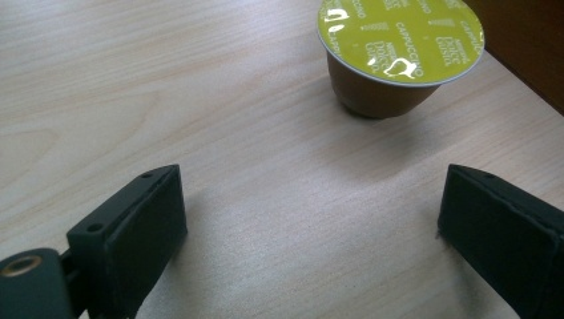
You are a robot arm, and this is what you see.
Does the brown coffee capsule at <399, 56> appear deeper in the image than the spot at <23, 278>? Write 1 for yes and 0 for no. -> 1
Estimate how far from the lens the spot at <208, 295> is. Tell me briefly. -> 9.1 centimetres.
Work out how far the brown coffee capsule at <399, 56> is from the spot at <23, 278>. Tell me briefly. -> ~10.4 centimetres
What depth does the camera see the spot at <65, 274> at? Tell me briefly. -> I'd say 5.4 centimetres.
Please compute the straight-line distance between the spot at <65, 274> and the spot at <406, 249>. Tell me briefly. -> Roughly 9.5 centimetres in a straight line.
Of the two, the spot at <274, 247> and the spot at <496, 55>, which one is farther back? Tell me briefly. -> the spot at <496, 55>
